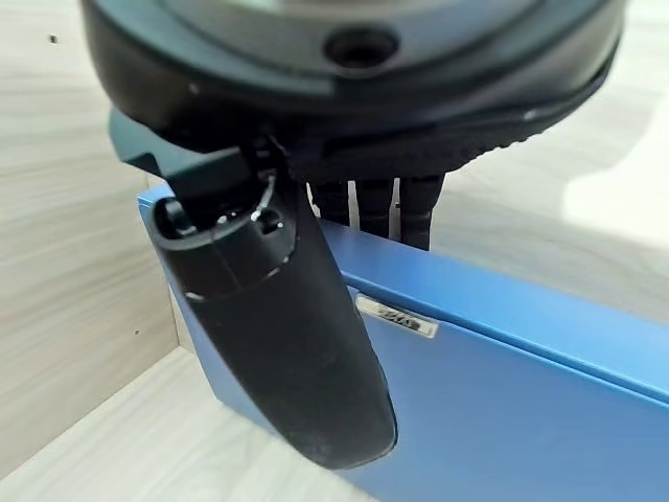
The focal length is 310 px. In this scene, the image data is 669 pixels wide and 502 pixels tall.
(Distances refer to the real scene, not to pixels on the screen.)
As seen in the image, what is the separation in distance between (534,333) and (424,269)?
38 mm

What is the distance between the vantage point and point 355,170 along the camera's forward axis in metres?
0.068

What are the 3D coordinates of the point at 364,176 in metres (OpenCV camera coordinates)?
(0.007, -0.019, 0.071)

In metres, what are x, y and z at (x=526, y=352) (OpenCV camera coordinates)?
(0.057, 0.027, 0.094)

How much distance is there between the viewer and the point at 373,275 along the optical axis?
0.359ft

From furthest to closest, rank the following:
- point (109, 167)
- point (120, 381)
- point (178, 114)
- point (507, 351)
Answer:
point (120, 381)
point (109, 167)
point (507, 351)
point (178, 114)

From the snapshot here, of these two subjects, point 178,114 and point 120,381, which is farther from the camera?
point 120,381

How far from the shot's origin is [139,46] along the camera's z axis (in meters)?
0.041

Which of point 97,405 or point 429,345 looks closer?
point 429,345

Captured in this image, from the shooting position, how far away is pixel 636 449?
0.096 m

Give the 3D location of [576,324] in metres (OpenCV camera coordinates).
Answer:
(0.075, 0.019, 0.097)

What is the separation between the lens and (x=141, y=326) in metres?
0.317

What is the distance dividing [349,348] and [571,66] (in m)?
0.061

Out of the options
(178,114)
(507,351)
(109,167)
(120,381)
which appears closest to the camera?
(178,114)

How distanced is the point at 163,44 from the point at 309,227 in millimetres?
35

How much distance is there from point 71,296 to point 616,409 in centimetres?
32.9

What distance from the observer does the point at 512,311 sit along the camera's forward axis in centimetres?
10.0

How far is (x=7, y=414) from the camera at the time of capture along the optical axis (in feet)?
0.769

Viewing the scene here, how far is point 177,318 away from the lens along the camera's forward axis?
1.136 ft

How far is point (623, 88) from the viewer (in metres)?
0.109

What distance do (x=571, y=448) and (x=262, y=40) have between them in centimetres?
14.6

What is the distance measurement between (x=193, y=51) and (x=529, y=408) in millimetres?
131

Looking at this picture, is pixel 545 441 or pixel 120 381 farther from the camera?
pixel 120 381
